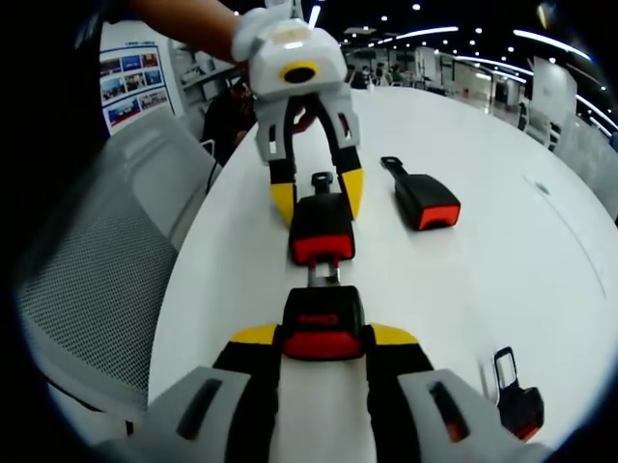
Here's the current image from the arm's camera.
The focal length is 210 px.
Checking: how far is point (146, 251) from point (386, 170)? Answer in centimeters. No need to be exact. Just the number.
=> 39
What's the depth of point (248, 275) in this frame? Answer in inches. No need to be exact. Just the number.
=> 7
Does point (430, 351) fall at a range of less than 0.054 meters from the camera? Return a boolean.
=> false
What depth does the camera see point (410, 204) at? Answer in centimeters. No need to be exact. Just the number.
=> 18
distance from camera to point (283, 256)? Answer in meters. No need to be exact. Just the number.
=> 0.18
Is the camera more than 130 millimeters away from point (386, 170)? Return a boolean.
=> true
